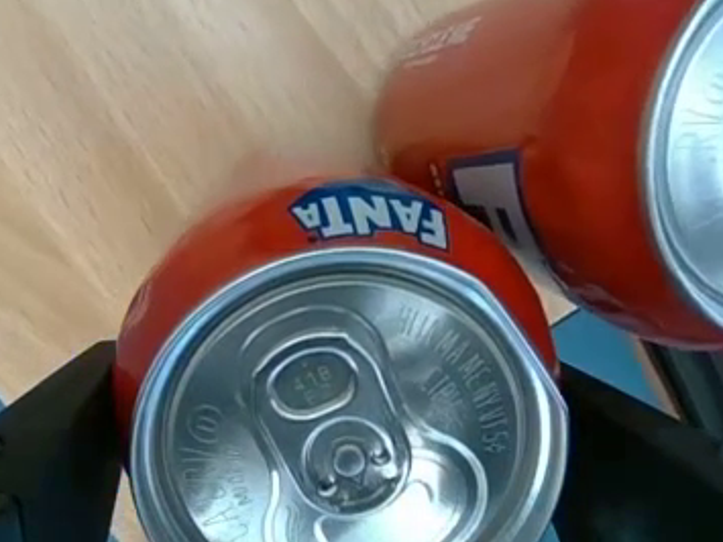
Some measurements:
Could you estimate how far the red Fanta can at (347, 447) is from the fingertips of the gripper? Tell me briefly.
Something like 2.8 cm.

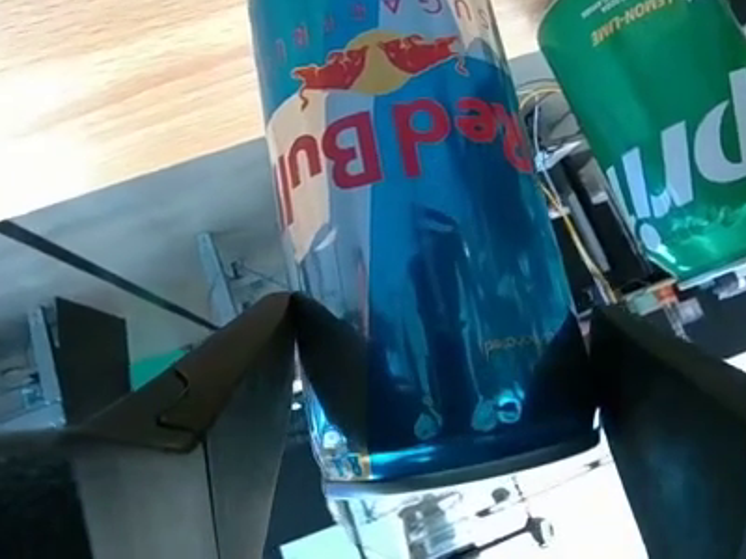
Could you estimate how far the green can is from the fingertips of the gripper? Tell me briefly.
Something like 14.0 cm.

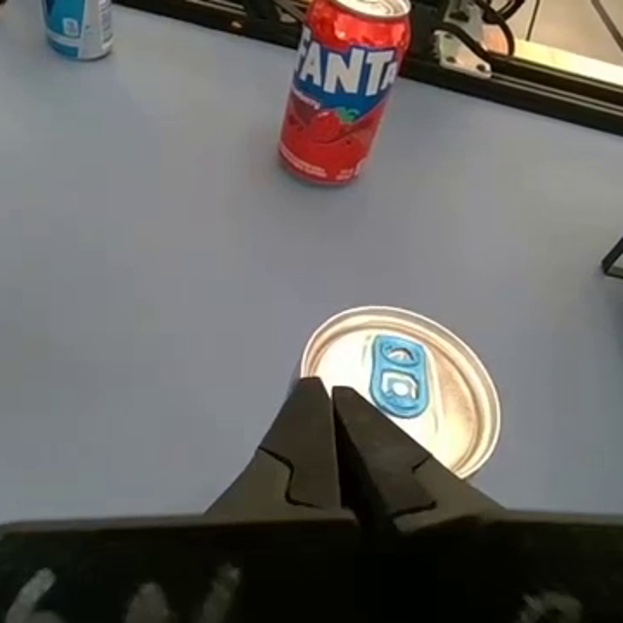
Could you estimate how far the blue-tab can at (402, 385) is from the fingertips of the gripper? Tell me briefly.
Something like 4.2 cm.

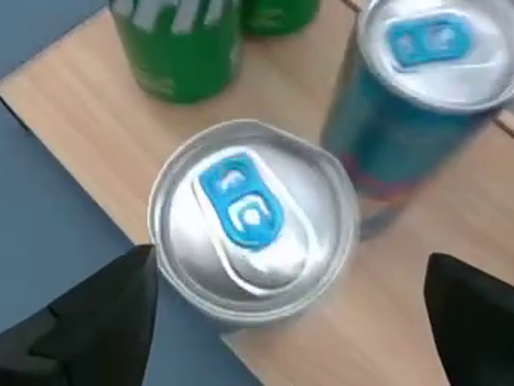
Could you estimate how far the board at (88, 88) is from the fingertips of the gripper? Tell me briefly.
Something like 21.7 cm.

